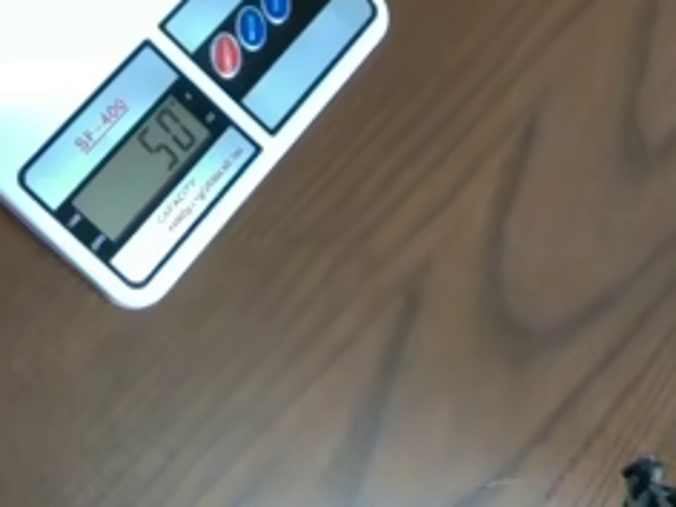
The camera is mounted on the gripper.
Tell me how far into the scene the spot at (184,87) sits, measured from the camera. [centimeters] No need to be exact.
31
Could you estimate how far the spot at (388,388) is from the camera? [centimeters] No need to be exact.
34
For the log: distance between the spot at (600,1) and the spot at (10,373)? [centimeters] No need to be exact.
28
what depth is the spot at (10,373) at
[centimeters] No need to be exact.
29
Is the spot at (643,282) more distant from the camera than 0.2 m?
yes
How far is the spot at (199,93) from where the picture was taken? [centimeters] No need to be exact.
31
